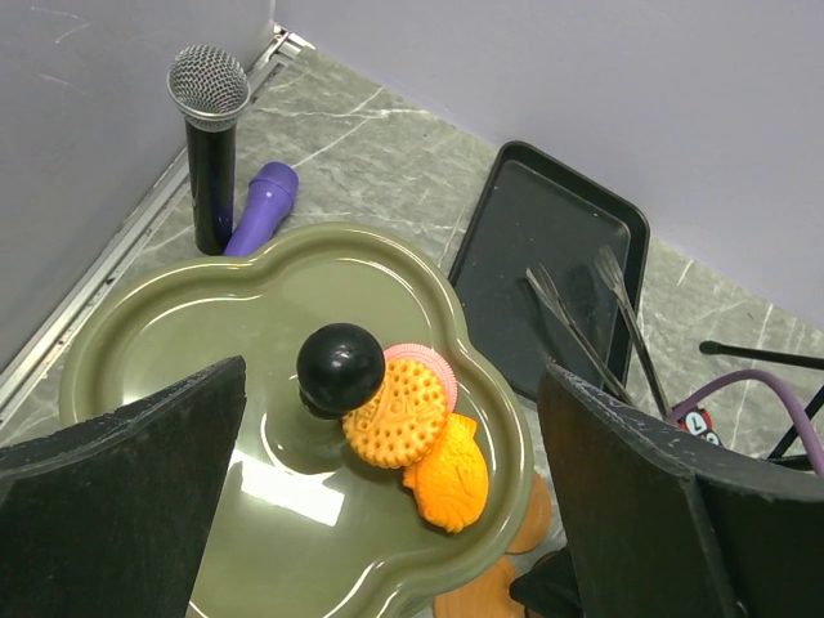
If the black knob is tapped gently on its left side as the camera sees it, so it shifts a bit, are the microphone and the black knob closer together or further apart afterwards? Further apart
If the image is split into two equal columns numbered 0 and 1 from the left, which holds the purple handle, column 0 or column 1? Column 0
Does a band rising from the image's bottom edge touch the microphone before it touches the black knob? No
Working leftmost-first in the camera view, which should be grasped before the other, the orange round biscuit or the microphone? The microphone
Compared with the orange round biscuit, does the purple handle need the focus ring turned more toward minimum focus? No
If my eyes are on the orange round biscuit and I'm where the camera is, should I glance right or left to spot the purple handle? Left
